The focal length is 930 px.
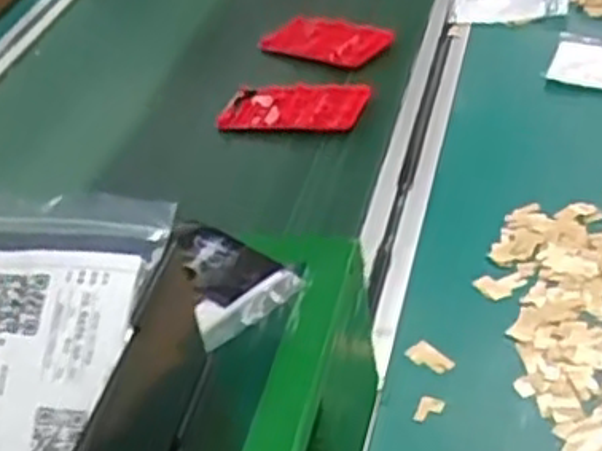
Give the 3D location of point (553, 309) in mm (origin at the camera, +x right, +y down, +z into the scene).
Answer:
(149, 50, 545)

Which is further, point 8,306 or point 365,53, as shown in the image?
point 365,53

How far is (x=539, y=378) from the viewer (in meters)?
0.51

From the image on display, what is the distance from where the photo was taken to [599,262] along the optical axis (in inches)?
22.43

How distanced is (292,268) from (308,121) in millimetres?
310

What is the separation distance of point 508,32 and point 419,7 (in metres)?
0.31

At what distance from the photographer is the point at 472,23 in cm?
83.9

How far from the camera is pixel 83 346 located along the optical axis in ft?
0.93

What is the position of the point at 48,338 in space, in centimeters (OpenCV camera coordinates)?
(-7.8, 3.5, 28.7)

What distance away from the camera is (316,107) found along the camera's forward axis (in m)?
0.76

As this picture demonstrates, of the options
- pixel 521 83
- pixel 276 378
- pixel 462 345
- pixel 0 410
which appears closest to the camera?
pixel 0 410

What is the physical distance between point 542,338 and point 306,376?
181 mm

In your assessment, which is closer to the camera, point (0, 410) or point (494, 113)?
point (0, 410)

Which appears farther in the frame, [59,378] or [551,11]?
[551,11]

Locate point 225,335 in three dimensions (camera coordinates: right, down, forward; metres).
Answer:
(-0.034, 0.050, 0.421)

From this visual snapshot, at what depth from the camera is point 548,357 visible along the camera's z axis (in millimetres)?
519

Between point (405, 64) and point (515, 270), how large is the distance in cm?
29.0

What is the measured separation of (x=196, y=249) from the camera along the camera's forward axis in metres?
0.47

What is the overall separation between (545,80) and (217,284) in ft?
1.30

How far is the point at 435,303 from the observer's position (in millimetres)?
556

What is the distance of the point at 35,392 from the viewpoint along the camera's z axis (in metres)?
0.28

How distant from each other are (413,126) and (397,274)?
0.602 feet

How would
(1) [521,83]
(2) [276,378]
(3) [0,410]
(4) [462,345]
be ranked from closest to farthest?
(3) [0,410]
(2) [276,378]
(4) [462,345]
(1) [521,83]
